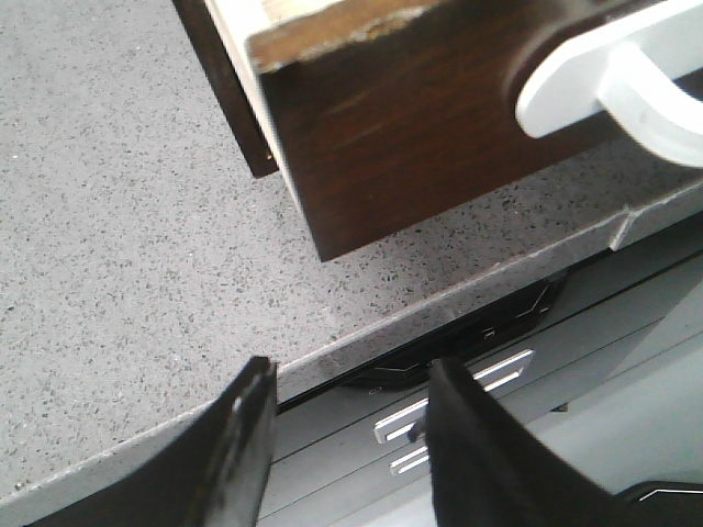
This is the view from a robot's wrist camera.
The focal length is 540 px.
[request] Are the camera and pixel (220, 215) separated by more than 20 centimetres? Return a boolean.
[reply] true
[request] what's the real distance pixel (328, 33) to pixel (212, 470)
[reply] 7.0 centimetres
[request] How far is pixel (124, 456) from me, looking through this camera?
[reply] 25.6 centimetres
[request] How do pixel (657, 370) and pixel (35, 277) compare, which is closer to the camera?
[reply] pixel (35, 277)
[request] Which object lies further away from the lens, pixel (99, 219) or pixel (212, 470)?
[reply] pixel (99, 219)
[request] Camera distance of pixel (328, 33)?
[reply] 9.2 centimetres
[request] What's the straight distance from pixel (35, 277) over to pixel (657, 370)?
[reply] 105.1 centimetres
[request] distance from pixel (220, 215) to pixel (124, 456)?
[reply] 13.0 centimetres
